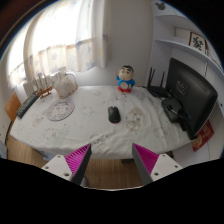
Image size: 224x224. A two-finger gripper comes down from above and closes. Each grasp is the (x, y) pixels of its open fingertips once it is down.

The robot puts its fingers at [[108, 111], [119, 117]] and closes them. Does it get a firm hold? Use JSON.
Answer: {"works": false, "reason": "too_narrow"}

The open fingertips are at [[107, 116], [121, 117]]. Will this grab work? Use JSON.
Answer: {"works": true}

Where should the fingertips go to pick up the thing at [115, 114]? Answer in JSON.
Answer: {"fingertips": [[106, 114], [120, 114]]}

